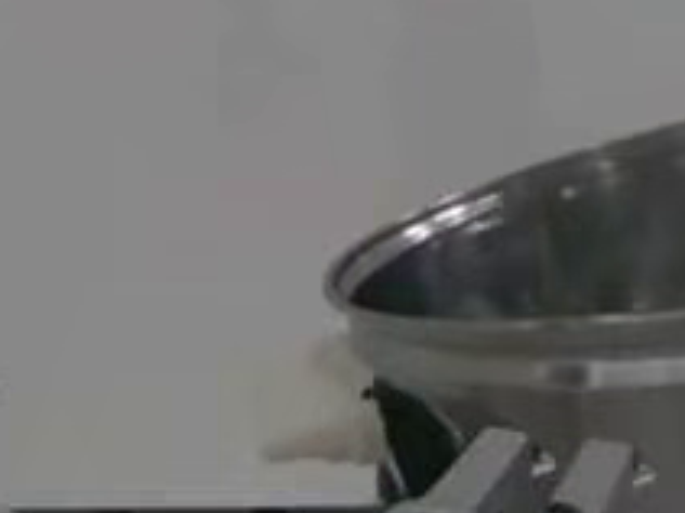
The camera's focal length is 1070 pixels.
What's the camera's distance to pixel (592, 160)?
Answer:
0.483m.
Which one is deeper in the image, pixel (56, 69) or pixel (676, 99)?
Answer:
Pixel (676, 99).
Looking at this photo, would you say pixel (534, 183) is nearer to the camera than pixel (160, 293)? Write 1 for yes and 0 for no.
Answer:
1
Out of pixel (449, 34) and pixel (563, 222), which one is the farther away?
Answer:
Pixel (449, 34).
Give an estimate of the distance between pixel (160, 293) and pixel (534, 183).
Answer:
0.252m.
